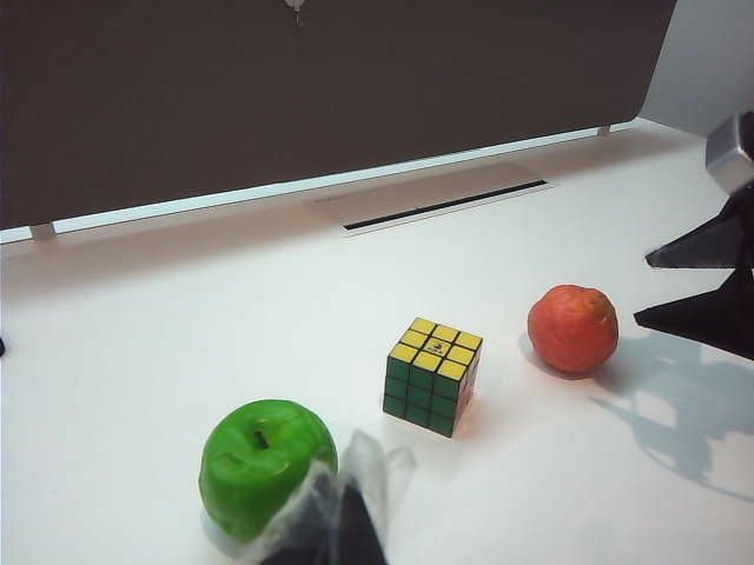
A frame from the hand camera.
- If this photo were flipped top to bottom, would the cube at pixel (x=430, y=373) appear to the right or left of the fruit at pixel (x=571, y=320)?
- left
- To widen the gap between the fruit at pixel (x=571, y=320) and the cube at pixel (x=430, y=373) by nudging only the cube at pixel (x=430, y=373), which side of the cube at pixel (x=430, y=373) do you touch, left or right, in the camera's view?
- right
